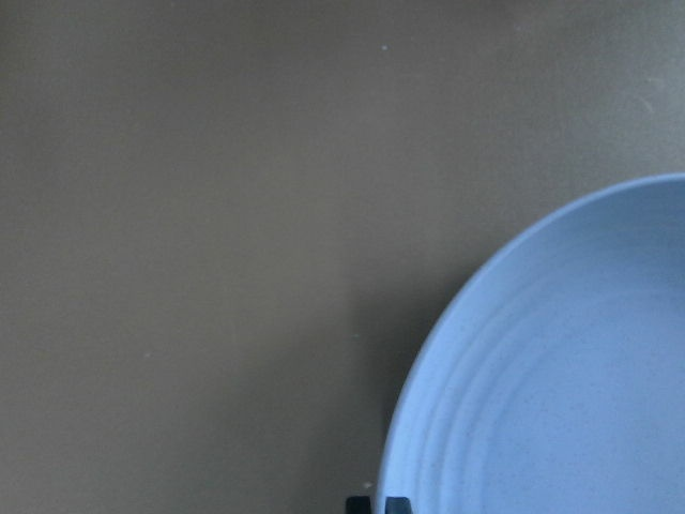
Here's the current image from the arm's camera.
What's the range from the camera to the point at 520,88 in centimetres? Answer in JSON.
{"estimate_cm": 18.8}
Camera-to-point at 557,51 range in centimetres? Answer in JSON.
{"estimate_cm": 19.0}
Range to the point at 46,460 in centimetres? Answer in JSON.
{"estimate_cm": 16.8}
